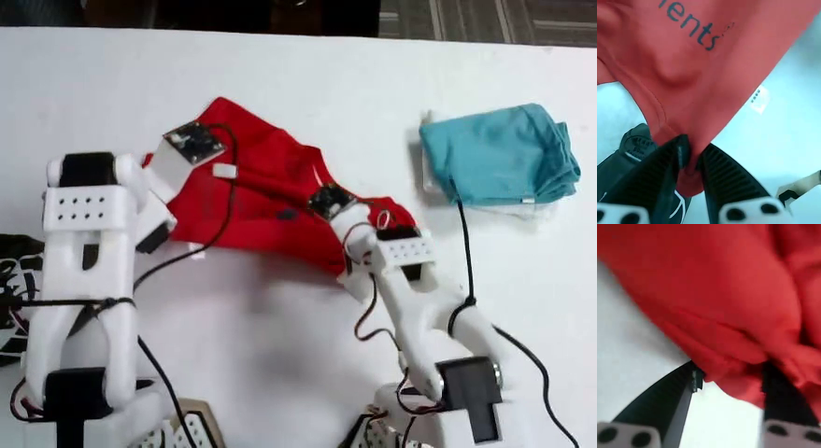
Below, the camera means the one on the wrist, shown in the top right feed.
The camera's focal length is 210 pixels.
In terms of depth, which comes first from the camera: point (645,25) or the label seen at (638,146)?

Point (645,25).

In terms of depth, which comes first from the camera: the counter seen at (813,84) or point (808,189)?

The counter seen at (813,84).

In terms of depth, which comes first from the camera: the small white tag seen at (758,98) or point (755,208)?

Point (755,208).

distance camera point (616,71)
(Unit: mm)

194 millimeters.

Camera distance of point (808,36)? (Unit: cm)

18.8 centimeters.

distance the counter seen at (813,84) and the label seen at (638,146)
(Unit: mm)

177 millimeters.

